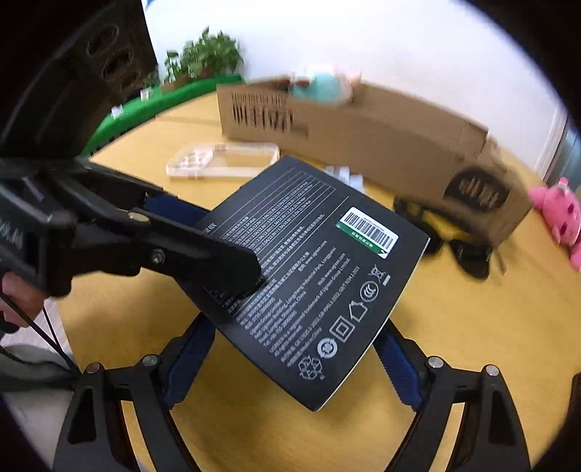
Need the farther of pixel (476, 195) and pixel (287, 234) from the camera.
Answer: Pixel (476, 195)
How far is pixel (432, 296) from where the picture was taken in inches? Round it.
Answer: 6 in
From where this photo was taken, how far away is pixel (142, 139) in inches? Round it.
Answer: 15 in
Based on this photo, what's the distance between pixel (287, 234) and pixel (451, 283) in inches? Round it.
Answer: 7 in
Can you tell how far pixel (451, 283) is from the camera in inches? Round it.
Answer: 7 in
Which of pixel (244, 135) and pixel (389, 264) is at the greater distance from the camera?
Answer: Pixel (244, 135)
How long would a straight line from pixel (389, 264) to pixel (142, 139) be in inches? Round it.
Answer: 22 in
